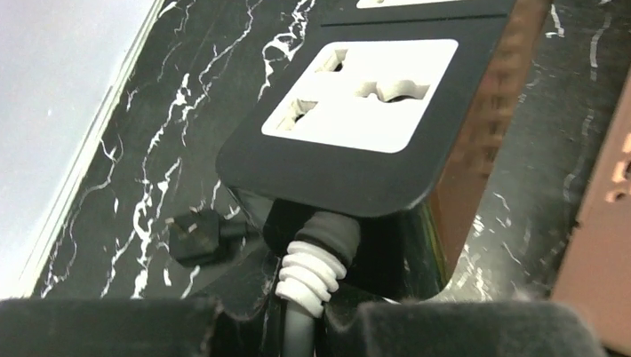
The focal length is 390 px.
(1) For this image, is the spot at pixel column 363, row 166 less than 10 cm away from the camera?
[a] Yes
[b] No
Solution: a
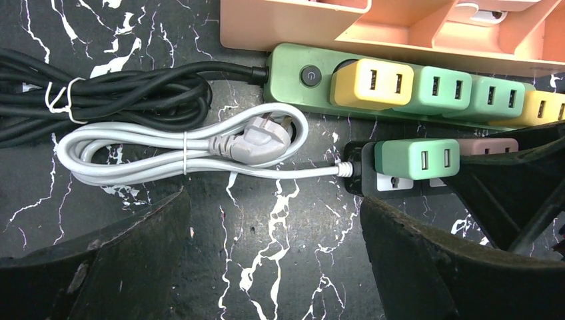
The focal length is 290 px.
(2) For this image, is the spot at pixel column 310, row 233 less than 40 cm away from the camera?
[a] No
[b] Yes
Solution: b
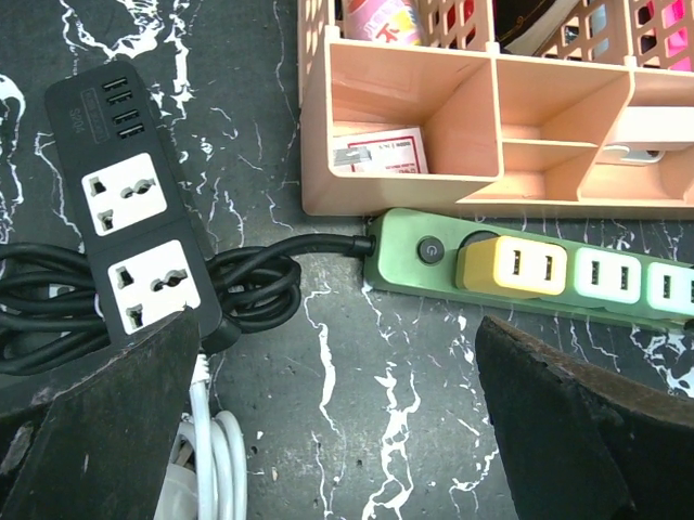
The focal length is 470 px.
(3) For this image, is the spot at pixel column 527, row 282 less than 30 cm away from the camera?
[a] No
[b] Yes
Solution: b
